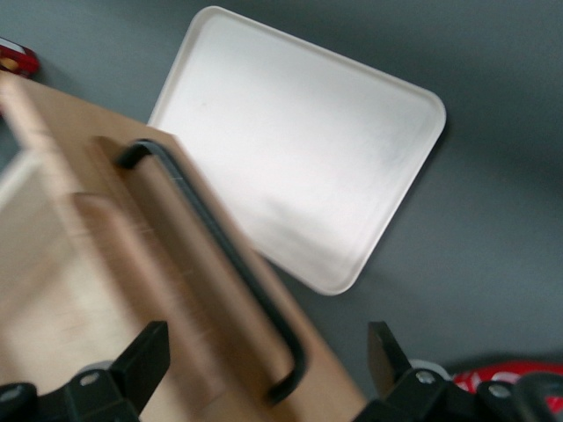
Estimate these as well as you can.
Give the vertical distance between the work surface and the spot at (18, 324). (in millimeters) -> Its height is 212 millimetres.
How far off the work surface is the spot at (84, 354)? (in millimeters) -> It's 215 millimetres up.
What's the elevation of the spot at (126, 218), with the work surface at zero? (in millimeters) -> Its height is 275 millimetres.
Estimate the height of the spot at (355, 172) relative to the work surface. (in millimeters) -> It's 0 millimetres up.
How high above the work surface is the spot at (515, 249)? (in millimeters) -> Its height is 0 millimetres.
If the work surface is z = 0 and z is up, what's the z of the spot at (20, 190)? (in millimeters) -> It's 252 millimetres up.
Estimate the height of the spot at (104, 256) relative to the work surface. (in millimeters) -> It's 299 millimetres up.
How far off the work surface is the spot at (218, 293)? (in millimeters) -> It's 251 millimetres up.
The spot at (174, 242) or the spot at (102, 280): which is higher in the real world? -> The spot at (102, 280) is higher.
